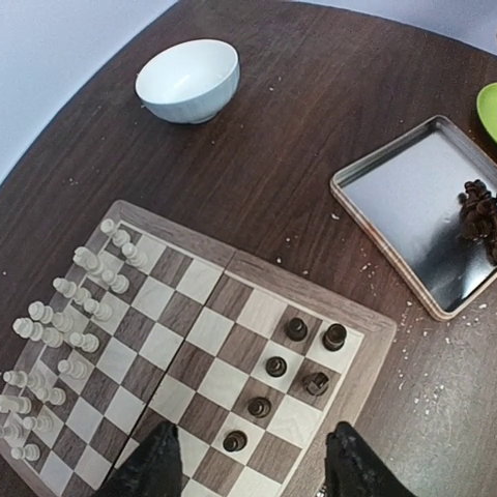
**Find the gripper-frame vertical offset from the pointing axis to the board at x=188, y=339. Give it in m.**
The gripper should go 0.079m down.

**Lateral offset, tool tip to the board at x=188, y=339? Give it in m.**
Around 0.050m left.

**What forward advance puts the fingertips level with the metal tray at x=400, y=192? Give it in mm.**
Still 249mm.

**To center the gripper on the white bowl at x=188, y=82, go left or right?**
Confirmed: left.

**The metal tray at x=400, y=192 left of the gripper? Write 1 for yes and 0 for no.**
0

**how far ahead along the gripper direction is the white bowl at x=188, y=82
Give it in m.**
0.378m along the approach axis.

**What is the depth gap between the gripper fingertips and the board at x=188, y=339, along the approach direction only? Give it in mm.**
Roughly 152mm.

